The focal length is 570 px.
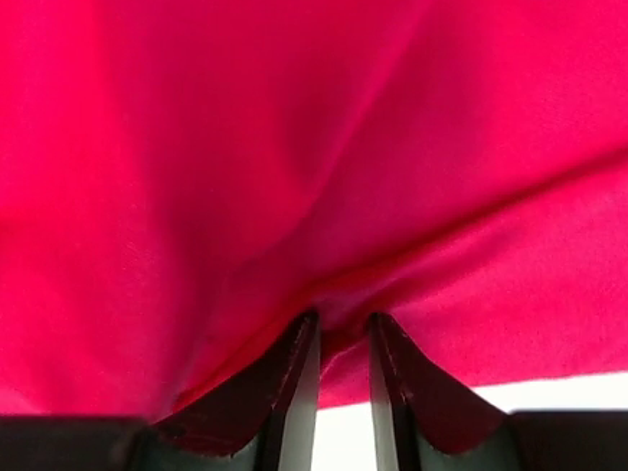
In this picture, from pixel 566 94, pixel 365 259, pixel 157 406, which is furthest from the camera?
pixel 157 406

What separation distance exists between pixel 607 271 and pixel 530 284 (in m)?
0.019

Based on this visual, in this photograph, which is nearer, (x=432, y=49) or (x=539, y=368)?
(x=432, y=49)

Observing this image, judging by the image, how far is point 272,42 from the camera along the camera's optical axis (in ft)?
0.410

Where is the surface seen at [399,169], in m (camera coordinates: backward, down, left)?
(-0.130, -0.015, -0.020)

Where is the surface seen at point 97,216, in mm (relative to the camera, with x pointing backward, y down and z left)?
(-144, -5, 54)

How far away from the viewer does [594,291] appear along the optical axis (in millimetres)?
138

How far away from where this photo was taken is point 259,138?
132 mm

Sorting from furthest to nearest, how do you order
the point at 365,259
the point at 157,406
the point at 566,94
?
the point at 157,406
the point at 365,259
the point at 566,94

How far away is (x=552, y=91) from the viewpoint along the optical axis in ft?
0.393

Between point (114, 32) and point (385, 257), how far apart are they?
8.1 cm

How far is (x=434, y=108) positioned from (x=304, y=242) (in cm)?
4.4

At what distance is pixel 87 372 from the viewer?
16.3 cm

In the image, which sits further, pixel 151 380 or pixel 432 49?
pixel 151 380

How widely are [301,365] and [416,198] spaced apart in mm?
51

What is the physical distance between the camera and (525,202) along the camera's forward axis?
5.12 inches

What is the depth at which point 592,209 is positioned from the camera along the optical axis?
0.130m

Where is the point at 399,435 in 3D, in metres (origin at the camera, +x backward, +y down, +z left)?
(-0.067, 0.024, -0.010)

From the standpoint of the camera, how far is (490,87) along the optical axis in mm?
121

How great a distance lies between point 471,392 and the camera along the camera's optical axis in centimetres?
8.6

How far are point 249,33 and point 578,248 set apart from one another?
91 mm

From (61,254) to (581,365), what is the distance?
0.139 meters

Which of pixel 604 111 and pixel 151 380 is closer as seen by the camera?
pixel 604 111
